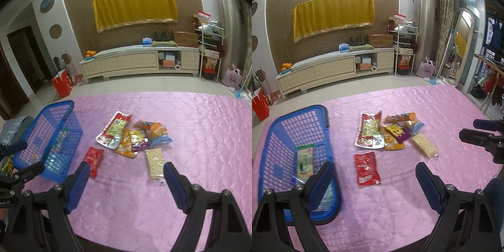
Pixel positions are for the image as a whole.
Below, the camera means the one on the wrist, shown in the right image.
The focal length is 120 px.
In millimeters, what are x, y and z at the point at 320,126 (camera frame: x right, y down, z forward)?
(-161, 1, 304)

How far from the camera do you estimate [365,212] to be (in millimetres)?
212

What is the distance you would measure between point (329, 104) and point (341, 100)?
0.055m

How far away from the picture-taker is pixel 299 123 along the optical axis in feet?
0.890

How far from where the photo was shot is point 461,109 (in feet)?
1.585

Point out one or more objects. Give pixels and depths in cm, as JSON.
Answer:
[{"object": "small red packet", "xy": [366, 168], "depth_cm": 28.6}, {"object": "green-labelled packet", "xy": [304, 162], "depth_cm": 27.4}, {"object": "pink tablecloth", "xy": [440, 108], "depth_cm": 47.3}]

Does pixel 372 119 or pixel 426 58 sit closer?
pixel 372 119

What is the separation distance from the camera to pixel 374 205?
22.6cm

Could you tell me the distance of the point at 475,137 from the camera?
0.343 feet

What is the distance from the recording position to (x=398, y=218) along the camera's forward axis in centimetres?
20.3

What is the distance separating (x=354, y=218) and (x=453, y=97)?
0.689 meters

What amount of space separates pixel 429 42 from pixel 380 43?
0.785 metres

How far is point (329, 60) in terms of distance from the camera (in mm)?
1235

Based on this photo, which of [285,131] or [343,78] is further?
[343,78]

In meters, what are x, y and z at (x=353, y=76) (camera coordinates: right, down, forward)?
(-0.331, -0.690, 1.535)

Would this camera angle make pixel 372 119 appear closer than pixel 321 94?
Yes

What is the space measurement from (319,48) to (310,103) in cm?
89.4

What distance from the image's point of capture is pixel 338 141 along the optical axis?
347 mm
